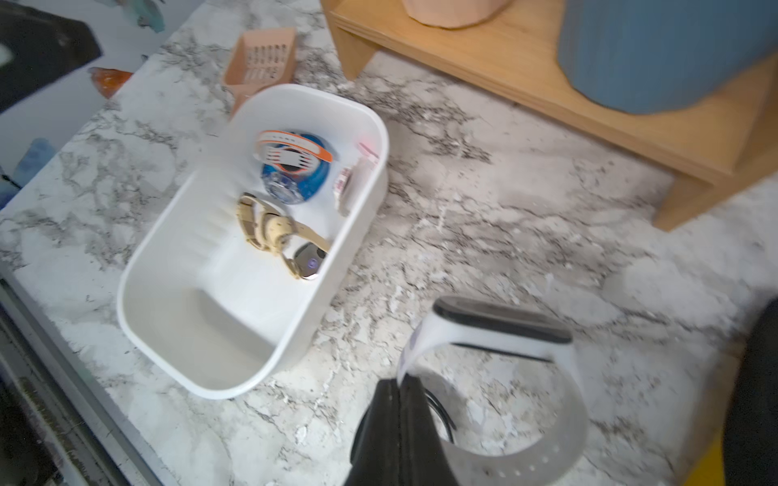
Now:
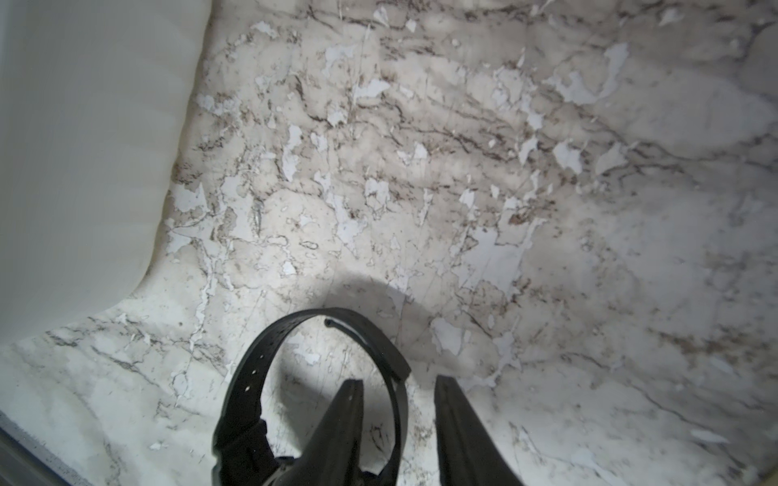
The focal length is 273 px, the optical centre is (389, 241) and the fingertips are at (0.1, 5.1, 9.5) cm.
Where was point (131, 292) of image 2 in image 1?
[291, 365]
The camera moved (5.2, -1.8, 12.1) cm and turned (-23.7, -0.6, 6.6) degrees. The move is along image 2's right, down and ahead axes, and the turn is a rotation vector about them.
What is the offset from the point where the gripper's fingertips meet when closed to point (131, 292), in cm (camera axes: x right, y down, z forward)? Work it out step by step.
Same point in image 1: (291, 365)
Lens distortion: small
Without the rotation = (291, 365) rotated by (23.7, 0.6, -6.6) degrees = (311, 253)
Parallax in x = 311 − 131 = 180 px
Pixels from centre = 311 − 389 = -78 px
Depth = (focal length × move right − pixels from centre × move ahead) ÷ parallax = (273 × 5.2 − (-78) × 12.1) ÷ 180 = (1419.6 − (-943.8)) ÷ 180 = 2363.4 ÷ 180 = 13.1 cm
Right of the camera = (x − centre x) × depth ÷ focal length = (131 − 389) × 13.1 ÷ 273 = -12.4 cm
Down from the camera = (y − centre y) × depth ÷ focal length = (292 − 241) × 13.1 ÷ 273 = 2.4 cm
Offset = (right, down, depth) − fingertips = (-12.4, 2.4, 13.1) − (0.1, 5.1, 9.5) = (-12.5, -2.7, 3.6) cm
If I closed now, would that point be between the fingertips? no
